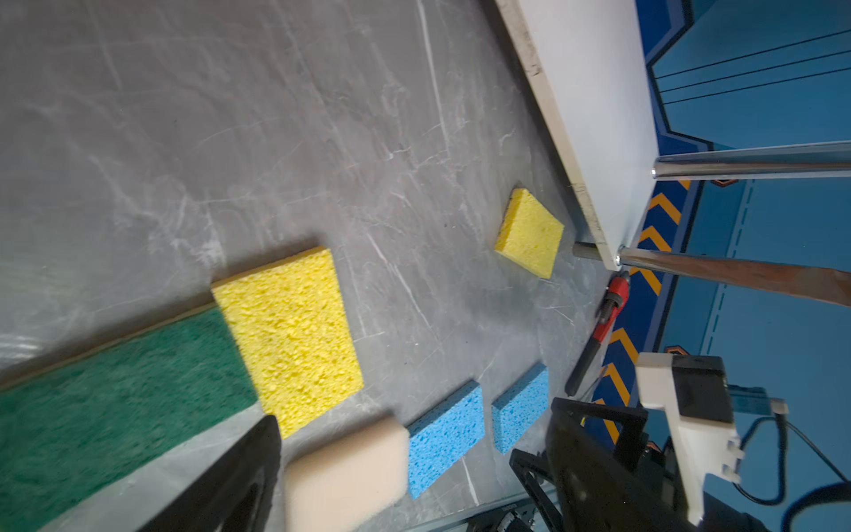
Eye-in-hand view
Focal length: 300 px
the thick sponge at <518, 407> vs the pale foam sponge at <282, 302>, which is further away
The thick sponge.
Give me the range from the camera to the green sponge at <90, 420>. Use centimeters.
Looks like 15.3 centimeters.
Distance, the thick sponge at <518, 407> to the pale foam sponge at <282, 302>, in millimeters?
I get 373 millimeters.
